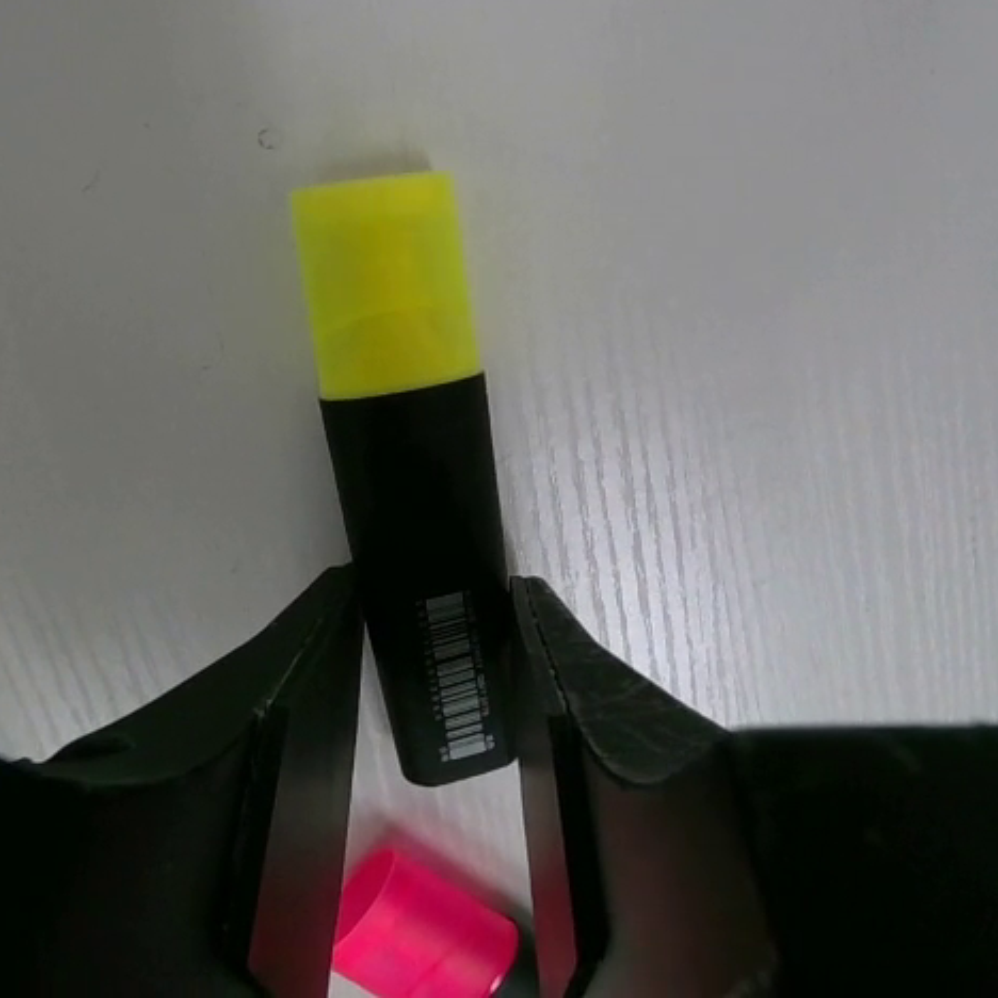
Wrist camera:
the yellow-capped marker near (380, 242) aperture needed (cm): 2.5
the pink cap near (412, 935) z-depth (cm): 15.7
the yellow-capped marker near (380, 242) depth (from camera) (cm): 12.6
